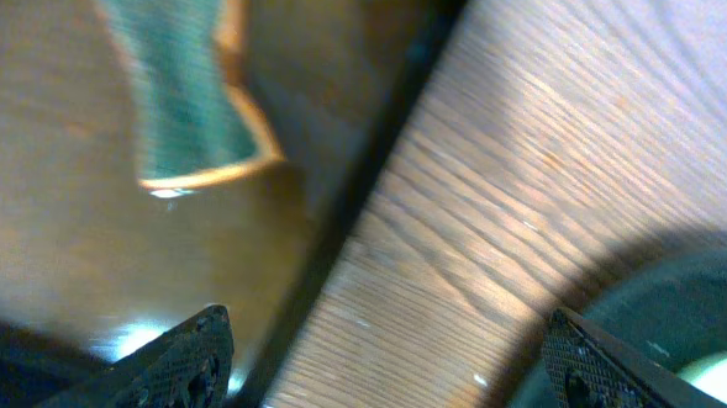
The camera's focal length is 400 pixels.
Is the gripper going to be short of the pan at x=362, y=199 even after moving 6 cm in the direction it points?
Answer:
Yep.
Where does the green sponge at x=177, y=88 sit laterally compared with the fingertips? Round it.
Answer:
Left: 8 cm.
Robot, how far forward along the gripper's axis is the green sponge at x=177, y=88 from your fingertips? Round it.
Answer:
9 cm.
State whether the pan at x=362, y=199 appears left or right of the gripper.
Answer:
Left.
up/down in my cam frame to face the green sponge at x=177, y=88
Answer:
Up.
